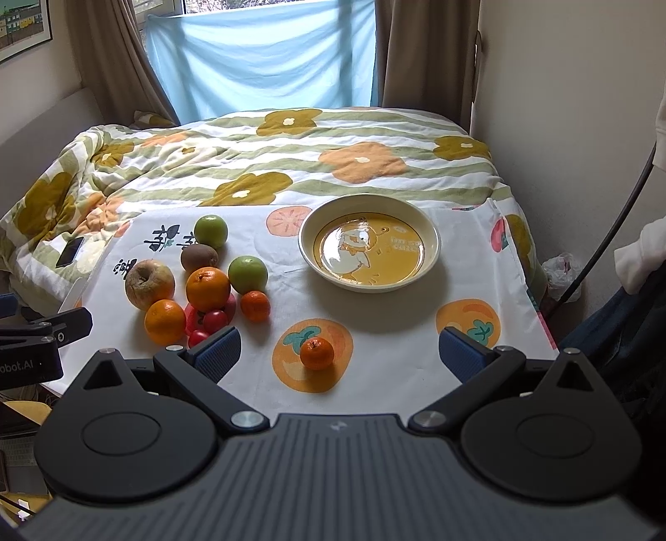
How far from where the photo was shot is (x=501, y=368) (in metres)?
0.07

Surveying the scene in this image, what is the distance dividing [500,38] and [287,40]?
1.07m

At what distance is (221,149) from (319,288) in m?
0.98

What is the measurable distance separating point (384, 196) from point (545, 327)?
320mm

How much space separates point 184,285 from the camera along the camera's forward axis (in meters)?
0.42

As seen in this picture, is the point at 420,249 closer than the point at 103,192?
Yes

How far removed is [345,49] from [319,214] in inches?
55.11

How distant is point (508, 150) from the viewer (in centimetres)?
111.2

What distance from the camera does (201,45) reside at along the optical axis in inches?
52.00

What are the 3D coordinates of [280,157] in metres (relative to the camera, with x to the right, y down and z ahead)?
(-0.198, -0.345, 1.046)

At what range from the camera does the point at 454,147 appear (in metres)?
1.08

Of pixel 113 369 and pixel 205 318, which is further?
pixel 205 318

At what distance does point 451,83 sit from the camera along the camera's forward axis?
1357mm

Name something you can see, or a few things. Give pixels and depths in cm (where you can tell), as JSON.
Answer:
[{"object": "dark cable", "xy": [612, 232]}, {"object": "wall", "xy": [582, 104], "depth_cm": 61.3}, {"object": "lone mandarin", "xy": [317, 353], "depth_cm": 31.7}]

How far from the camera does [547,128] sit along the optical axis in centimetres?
82.2

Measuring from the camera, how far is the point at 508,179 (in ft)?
3.79

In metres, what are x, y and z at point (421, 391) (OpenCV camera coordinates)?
(0.093, 0.148, 0.307)

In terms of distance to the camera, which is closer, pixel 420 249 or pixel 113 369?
pixel 113 369
